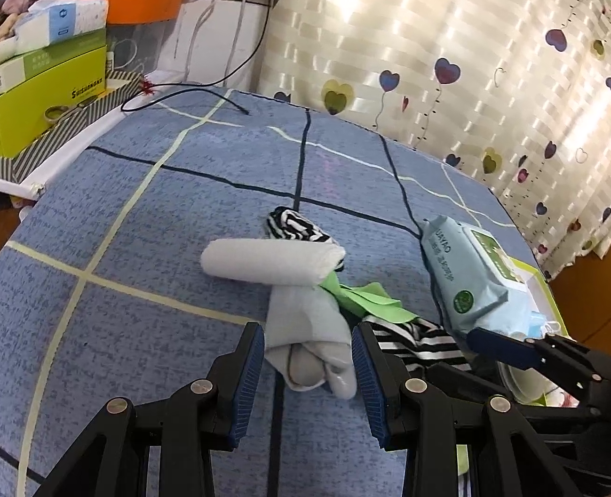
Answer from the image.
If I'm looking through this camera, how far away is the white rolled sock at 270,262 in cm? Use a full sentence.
The white rolled sock at 270,262 is at a depth of 18.5 centimetres.
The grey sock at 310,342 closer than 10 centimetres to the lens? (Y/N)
N.
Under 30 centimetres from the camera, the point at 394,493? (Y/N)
Y.
